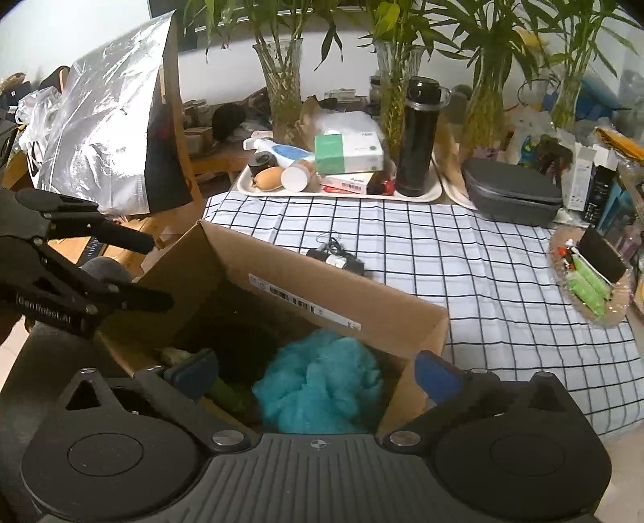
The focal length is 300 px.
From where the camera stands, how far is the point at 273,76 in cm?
55.5

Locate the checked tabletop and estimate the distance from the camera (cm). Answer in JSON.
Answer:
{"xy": [463, 258], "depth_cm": 46.3}

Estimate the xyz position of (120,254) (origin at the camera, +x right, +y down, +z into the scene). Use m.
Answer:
(-0.427, -0.053, 0.548)

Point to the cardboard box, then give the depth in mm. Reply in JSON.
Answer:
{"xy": [322, 290], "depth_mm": 268}

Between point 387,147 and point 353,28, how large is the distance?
668mm

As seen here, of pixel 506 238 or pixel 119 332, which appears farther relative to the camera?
pixel 506 238

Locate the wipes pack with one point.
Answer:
[226, 392]

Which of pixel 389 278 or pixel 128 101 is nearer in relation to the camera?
pixel 389 278

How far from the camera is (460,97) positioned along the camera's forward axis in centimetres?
72.1

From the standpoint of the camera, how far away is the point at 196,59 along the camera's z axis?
0.949m

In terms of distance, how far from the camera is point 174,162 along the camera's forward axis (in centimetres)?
71.2

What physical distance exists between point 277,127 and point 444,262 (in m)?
0.496

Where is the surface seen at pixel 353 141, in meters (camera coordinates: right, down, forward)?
(0.069, -0.275, 0.555)

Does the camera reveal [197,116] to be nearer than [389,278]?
No

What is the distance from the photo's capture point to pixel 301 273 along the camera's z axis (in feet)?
0.882

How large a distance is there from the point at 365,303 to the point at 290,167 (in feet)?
1.278

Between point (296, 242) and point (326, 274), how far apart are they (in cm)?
26.4

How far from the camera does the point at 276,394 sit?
247mm

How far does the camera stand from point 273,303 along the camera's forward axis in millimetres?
323

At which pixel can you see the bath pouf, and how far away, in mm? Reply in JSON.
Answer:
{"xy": [322, 386], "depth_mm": 241}

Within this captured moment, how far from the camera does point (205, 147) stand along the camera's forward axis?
36.86 inches
